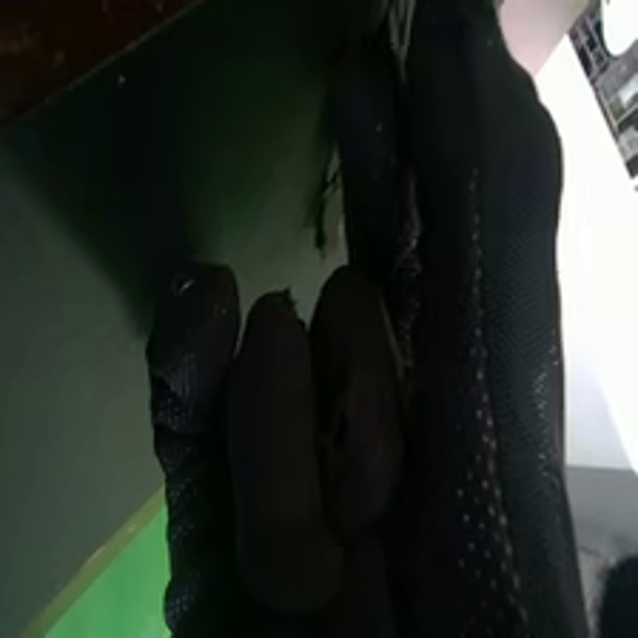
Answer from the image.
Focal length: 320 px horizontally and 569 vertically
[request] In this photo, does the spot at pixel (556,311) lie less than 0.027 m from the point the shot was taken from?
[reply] Nope
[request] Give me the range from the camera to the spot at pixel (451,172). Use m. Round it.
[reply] 0.07 m
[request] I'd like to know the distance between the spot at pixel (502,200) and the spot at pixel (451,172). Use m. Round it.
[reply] 0.01 m
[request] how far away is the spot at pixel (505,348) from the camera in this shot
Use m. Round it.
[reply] 0.06 m
